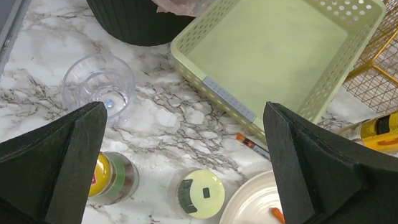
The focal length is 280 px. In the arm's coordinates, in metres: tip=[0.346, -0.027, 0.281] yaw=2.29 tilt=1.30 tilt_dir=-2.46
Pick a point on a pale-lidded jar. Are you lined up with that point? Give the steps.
Pale-lidded jar: at (201, 193)
Where the gripper would land if lowered straight down: (164, 165)
Gap right in the picture ≈ 0.035 m
Gap up in the picture ≈ -0.037 m
Picture right, in the arm's axes = (cos(yaw), sin(yaw)) = (cos(2.29), sin(2.29)) = (-0.659, 0.752)
Picture up, in the arm's axes = (-sin(yaw), cos(yaw)) = (-0.752, -0.659)
Move = gap right × picture right + gap up × picture up = 0.035 × (-0.659, 0.752) + (-0.037) × (-0.752, -0.659) = (0.005, 0.051) m
New position = tip + move = (0.346, -0.027) + (0.005, 0.051) = (0.351, 0.024) m
Distance to move = √(0.005² + 0.051²) = 0.051 m
Lined up (within 0.02 m)? 0.051 ≥ 0.02, so no
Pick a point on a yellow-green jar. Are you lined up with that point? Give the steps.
Yellow-green jar: at (112, 176)
Where the gripper would land if lowered straight down: (164, 165)
Gap right in the picture ≈ -0.046 m
Gap up in the picture ≈ -0.027 m
Picture right, in the arm's axes = (cos(yaw), sin(yaw)) = (cos(2.29), sin(2.29)) = (-0.659, 0.752)
Picture up, in the arm's axes = (-sin(yaw), cos(yaw)) = (-0.752, -0.659)
Move = gap right × picture right + gap up × picture up = -0.046 × (-0.659, 0.752) + (-0.027) × (-0.752, -0.659) = (0.051, -0.017) m
New position = tip + move = (0.346, -0.027) + (0.051, -0.017) = (0.397, -0.044) m
Distance to move = √(0.051² + (-0.017)²) = 0.054 m
Lined up (within 0.02 m)? 0.054 ≥ 0.02, so no
